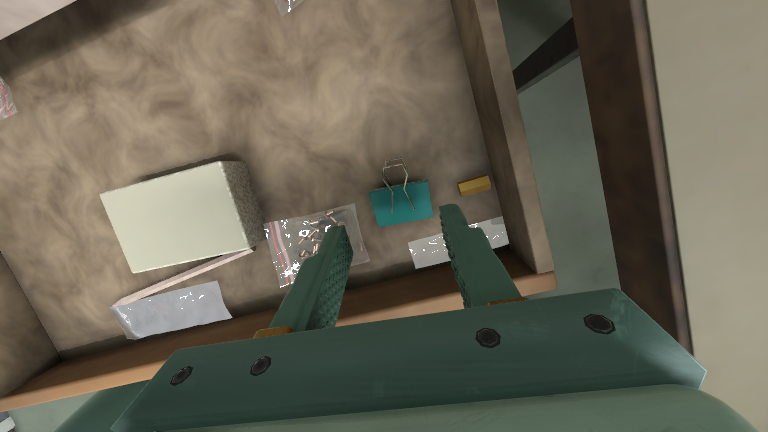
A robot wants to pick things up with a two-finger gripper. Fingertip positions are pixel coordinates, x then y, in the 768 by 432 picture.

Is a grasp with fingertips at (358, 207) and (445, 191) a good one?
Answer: Yes

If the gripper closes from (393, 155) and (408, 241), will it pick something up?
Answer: No

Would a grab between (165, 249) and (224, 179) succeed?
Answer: No

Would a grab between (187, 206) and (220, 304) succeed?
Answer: No

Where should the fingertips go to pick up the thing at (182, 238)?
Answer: [[179, 160], [217, 264]]

